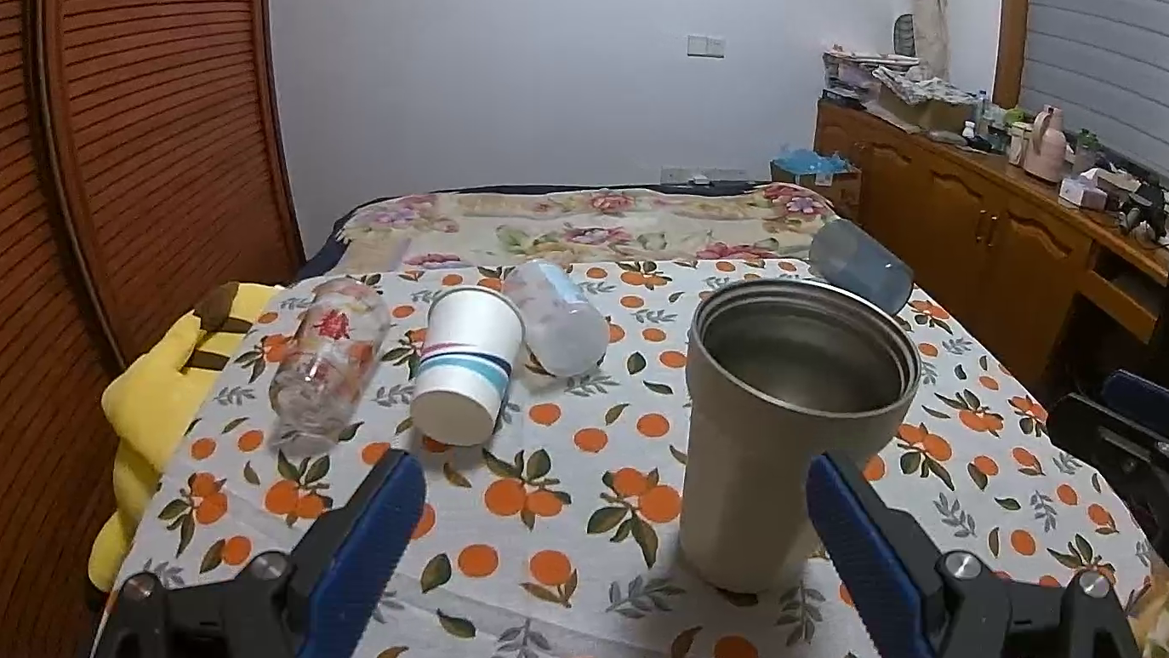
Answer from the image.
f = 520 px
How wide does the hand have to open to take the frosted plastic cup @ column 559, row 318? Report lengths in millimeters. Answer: Around 53 millimeters across.
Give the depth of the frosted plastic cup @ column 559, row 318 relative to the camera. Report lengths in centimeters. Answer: The depth is 34.9 centimeters.
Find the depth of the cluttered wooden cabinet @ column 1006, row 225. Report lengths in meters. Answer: The cluttered wooden cabinet @ column 1006, row 225 sits about 1.238 meters away.
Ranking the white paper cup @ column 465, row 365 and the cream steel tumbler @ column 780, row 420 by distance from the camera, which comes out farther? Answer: It would be the white paper cup.
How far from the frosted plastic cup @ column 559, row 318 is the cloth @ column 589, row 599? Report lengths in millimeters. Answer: Close to 185 millimeters.
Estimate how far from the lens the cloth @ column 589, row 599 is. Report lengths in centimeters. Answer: It's roughly 22.3 centimeters from the lens.
